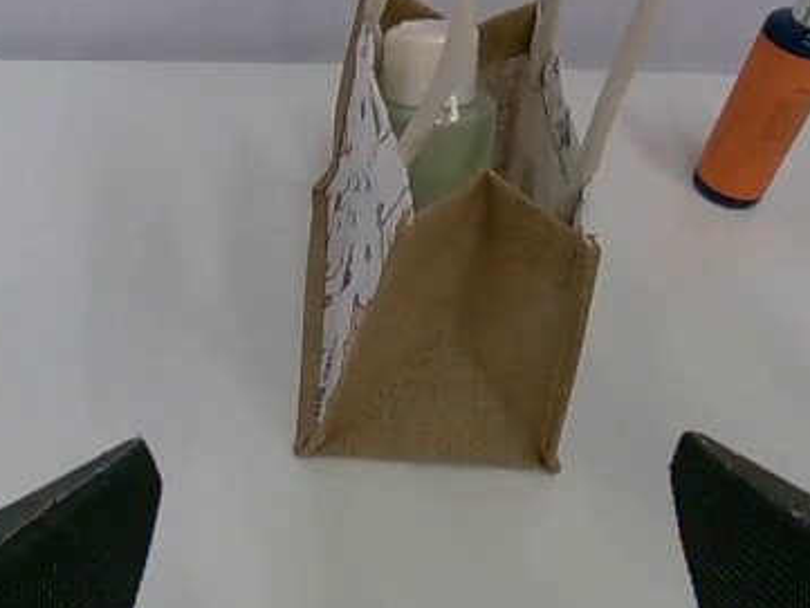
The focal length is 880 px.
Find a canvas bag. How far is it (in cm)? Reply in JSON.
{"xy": [447, 315], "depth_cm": 39.9}
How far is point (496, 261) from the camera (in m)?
0.377
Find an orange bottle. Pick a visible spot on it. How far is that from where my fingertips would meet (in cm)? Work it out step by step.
Where the fingertips would meet: at (412, 459), depth ≈ 14.9 cm
Orange bottle: at (802, 43), depth ≈ 57.0 cm
Ahead = object depth - fingertip depth = 57.0 - 14.9 = 42.1 cm
Right of the fingertips ≈ 25.0 cm
Down from the fingertips ≈ -22.2 cm
Distance = √(ahead² + right² + down²) = √(42.1² + 25.0² + (-22.2)²) = 53.8 cm
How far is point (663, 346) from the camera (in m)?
0.544
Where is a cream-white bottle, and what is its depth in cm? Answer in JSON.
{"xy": [456, 151], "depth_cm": 41.8}
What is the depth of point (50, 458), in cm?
42.1
